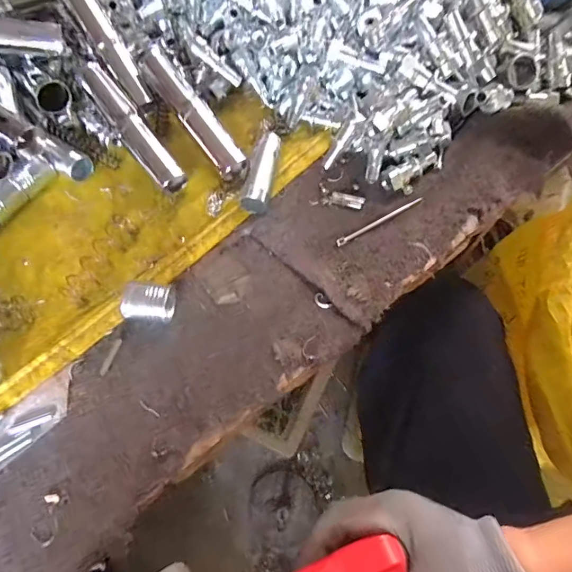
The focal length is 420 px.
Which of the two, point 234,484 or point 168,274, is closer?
point 168,274

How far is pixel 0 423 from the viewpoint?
28.9cm

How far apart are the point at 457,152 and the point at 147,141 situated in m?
0.27

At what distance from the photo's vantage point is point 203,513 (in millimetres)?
771

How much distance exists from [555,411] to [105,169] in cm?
47.2

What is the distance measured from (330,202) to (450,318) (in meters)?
0.27

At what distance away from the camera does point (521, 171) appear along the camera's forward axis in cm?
36.8

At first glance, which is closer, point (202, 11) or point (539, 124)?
point (539, 124)

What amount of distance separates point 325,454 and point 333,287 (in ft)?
1.96

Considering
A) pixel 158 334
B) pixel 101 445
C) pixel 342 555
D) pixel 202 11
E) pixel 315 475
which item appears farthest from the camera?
pixel 315 475

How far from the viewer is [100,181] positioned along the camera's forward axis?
1.213 ft

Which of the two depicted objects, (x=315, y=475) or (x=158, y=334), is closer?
(x=158, y=334)

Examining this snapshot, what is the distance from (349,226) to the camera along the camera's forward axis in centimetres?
34.8

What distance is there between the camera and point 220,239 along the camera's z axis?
0.35 m

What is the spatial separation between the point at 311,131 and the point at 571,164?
87.7 centimetres

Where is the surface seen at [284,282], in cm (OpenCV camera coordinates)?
(-0.1, -0.3, 33.2)

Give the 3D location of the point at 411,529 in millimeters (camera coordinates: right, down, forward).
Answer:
(74, 143, 245)

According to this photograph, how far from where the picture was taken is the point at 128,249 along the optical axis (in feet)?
1.13

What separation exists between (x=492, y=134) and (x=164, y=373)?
0.35m

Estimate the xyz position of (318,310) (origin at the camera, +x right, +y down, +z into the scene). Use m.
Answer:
(0.025, 0.019, 0.321)

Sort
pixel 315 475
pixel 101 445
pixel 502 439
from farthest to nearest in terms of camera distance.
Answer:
pixel 315 475 > pixel 502 439 > pixel 101 445

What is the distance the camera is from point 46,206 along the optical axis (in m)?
0.36

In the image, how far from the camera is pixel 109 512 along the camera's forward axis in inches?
10.46
